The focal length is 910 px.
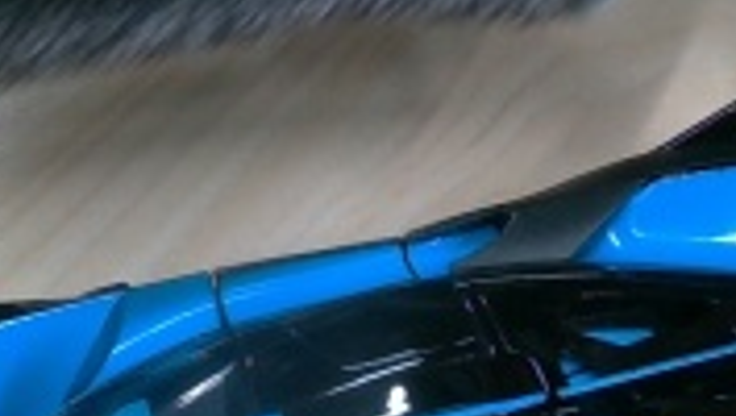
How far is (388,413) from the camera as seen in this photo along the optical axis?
0.289 feet

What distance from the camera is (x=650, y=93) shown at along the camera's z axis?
6.59 inches

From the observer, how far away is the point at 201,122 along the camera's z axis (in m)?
0.15

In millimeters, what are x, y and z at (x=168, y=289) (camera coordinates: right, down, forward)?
(-24, 10, 106)

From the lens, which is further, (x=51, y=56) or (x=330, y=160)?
(x=330, y=160)

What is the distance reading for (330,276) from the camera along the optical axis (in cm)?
10.8

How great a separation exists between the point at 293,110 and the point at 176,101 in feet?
0.07

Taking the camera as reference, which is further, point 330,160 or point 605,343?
point 330,160

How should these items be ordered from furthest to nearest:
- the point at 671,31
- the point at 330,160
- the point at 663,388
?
the point at 671,31 → the point at 330,160 → the point at 663,388

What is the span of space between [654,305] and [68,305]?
0.220 ft

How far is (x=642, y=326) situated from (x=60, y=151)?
0.10 meters

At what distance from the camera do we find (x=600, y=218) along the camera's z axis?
0.373 feet

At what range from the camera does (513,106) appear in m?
0.16

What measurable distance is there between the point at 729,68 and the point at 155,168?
0.349 feet

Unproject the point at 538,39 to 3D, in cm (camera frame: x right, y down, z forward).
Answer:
(3.1, -3.1, 17.3)

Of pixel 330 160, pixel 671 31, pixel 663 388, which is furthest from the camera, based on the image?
pixel 671 31

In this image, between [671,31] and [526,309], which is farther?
[671,31]

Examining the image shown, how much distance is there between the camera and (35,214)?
0.459 ft

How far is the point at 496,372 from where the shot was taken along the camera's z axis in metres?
0.09

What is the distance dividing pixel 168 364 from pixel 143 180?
0.177 ft

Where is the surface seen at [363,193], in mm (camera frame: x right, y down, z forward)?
(-1, -2, 148)

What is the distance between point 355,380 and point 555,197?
0.133 feet

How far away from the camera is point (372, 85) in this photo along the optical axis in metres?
0.16
